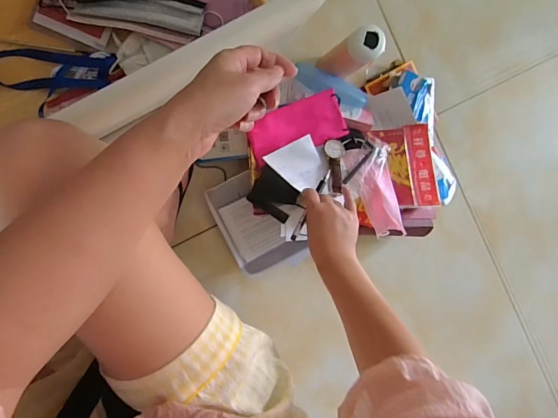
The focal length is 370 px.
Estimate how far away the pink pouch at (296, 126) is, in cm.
68.0
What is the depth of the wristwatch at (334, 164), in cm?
66.0
